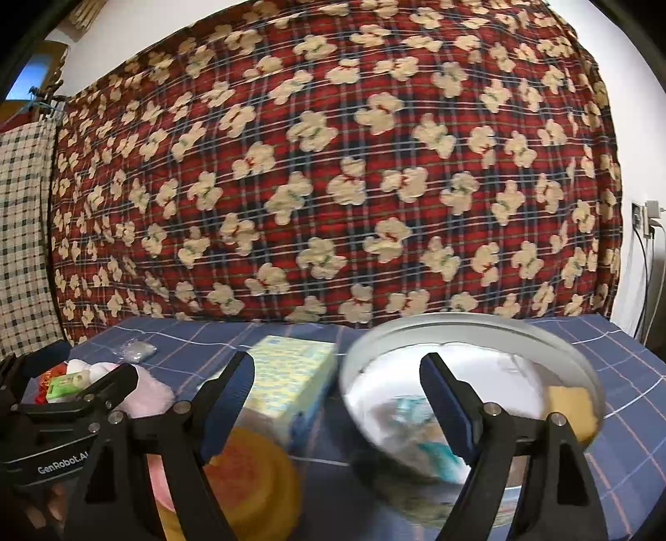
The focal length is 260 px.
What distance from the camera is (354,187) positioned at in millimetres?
373

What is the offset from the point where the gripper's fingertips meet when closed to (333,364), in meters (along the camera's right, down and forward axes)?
(-0.005, 0.052, 0.153)

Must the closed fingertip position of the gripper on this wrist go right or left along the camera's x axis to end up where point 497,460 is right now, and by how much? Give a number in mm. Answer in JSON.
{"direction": "right", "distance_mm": 42}

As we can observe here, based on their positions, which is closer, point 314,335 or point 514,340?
point 514,340

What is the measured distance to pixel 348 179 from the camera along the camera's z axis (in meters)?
0.369

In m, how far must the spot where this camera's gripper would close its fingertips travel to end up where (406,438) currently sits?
0.103

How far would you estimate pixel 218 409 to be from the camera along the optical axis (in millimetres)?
76

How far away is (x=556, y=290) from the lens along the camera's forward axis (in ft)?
1.281

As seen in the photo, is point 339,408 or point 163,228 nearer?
point 339,408

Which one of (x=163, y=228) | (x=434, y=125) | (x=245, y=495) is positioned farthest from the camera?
(x=163, y=228)

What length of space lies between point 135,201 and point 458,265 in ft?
2.162

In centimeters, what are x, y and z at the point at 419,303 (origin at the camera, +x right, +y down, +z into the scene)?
(14.7, 2.9, 43.6)

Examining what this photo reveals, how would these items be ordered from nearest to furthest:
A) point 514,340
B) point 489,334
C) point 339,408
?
point 339,408, point 514,340, point 489,334

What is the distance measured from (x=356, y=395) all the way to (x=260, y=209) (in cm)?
31.1

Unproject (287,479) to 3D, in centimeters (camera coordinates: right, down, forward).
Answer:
(-3.0, 11.6, 12.0)

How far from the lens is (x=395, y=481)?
0.379 feet

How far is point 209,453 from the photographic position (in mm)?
60

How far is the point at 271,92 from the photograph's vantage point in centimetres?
34.0

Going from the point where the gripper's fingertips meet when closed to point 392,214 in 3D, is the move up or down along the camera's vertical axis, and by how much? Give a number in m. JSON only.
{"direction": "up", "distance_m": 0.150}

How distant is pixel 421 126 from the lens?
337mm

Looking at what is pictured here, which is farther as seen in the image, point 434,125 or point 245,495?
point 434,125

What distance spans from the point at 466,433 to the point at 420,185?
37.8 cm

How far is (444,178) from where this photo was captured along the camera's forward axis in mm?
360

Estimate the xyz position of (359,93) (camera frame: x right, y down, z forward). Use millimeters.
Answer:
(37, -307, 320)

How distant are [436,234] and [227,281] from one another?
0.375m

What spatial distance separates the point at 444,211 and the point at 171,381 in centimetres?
48.2

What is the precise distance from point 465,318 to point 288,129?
390mm
